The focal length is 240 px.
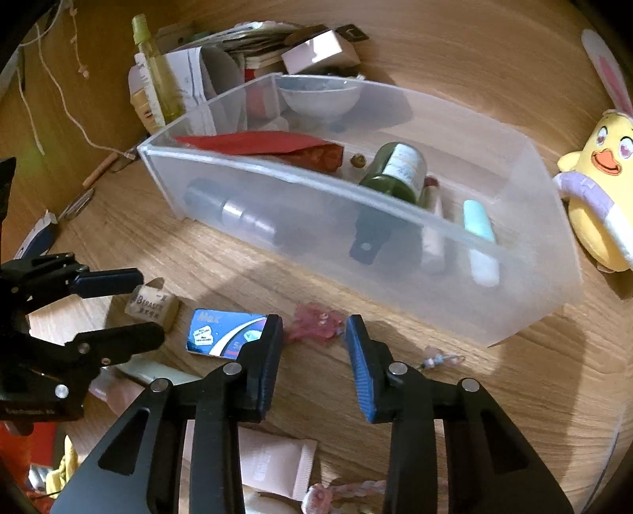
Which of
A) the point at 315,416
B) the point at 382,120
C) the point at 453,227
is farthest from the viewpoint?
the point at 382,120

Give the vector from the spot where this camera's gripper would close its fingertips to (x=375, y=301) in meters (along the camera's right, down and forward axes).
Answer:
(0.035, -0.014, 0.006)

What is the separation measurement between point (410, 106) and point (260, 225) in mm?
160

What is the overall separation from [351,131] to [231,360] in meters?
0.22

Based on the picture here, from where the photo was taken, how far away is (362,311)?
0.436 feet

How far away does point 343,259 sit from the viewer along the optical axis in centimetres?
11.8

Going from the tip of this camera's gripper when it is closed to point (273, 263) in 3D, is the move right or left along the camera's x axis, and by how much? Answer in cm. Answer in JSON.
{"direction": "left", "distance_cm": 2.6}

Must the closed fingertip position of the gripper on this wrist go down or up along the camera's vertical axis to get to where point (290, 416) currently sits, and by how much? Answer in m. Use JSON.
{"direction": "down", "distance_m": 0.039}

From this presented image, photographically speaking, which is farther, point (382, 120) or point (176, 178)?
point (382, 120)

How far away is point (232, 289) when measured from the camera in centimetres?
14.7

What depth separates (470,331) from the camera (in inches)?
4.23

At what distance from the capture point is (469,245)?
0.07 m

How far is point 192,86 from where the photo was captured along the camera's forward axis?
198 millimetres

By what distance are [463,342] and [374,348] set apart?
0.07 meters

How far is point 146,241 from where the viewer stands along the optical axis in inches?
7.00

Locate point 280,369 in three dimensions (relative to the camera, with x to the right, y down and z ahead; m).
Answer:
(-0.017, 0.055, 0.117)

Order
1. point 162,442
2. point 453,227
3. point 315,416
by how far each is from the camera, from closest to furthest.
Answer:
point 162,442, point 453,227, point 315,416

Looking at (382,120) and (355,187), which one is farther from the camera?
(382,120)

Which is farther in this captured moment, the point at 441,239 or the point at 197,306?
the point at 197,306

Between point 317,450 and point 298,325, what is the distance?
0.07 metres

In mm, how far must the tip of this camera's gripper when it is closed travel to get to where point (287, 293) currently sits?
28

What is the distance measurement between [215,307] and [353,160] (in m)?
0.16

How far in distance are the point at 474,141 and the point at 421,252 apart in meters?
0.15

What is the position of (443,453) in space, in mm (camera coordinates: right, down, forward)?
(66, 97, 81)

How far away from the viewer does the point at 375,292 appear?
128 millimetres

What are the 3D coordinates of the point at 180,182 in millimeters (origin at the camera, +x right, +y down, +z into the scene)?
(-86, -52, 137)

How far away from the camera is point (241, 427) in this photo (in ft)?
0.33
